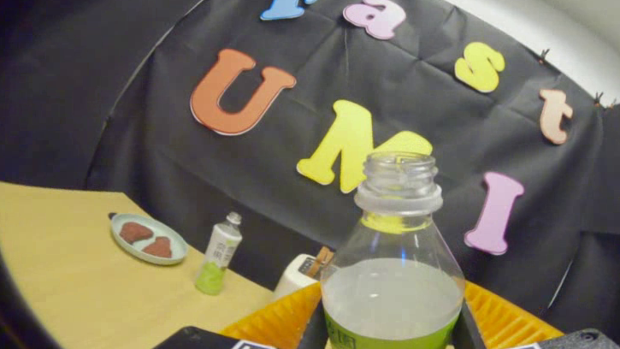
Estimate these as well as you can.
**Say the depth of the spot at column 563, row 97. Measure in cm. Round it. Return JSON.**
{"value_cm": 75}

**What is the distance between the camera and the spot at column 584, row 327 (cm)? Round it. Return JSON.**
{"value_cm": 41}

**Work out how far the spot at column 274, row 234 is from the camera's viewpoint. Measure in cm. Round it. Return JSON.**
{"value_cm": 75}

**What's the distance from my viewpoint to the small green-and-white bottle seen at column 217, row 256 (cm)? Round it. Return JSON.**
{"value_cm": 53}

